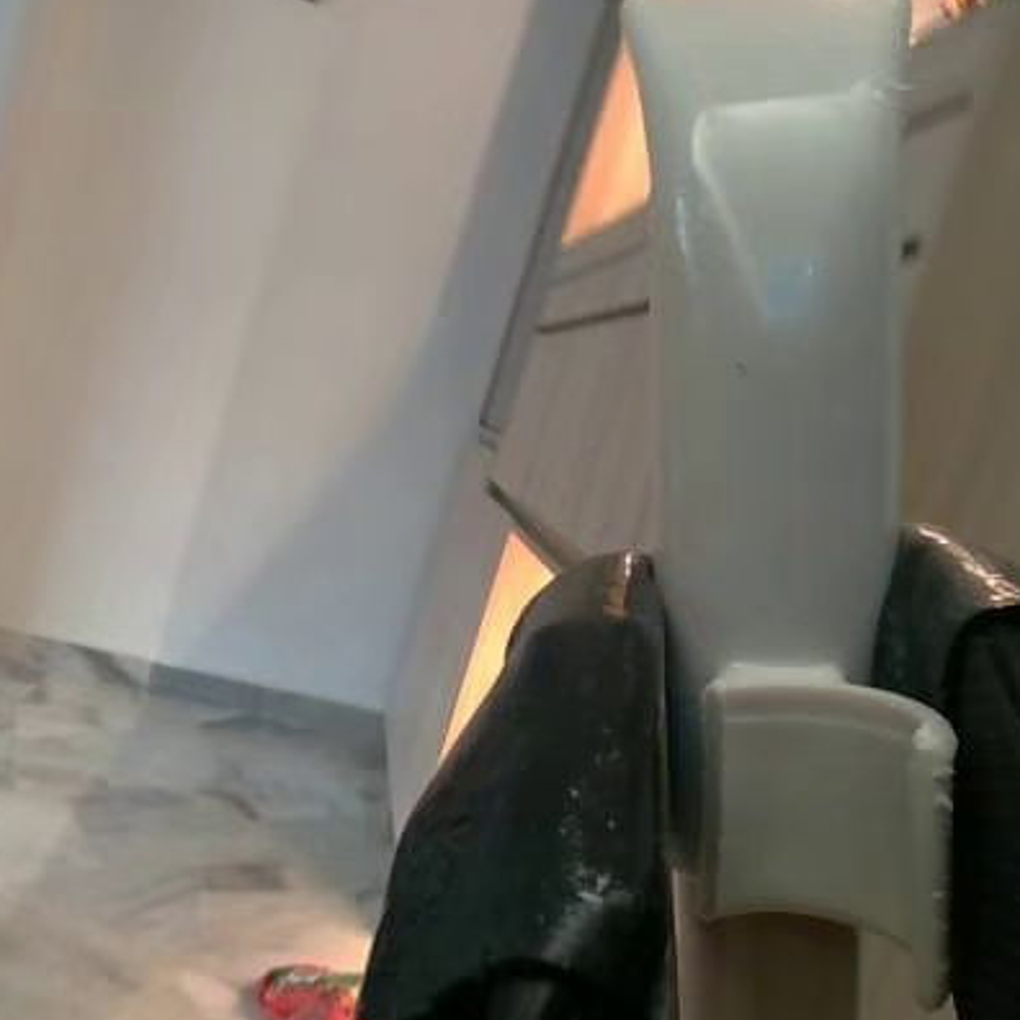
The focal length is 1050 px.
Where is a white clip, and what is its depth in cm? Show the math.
Pixel: (828, 771)
Edge pixels: (705, 831), (949, 839)
Span in the image = √((949 − 705)² + (839 − 831)²) = 244 px
Actual span ≈ 1.7 cm
Depth = focal length × actual span ÷ span in the image = 1050 × 1.7 ÷ 244 = 7.3 cm
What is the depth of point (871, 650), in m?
0.081
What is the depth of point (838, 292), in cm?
7.9
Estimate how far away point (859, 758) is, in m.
0.073
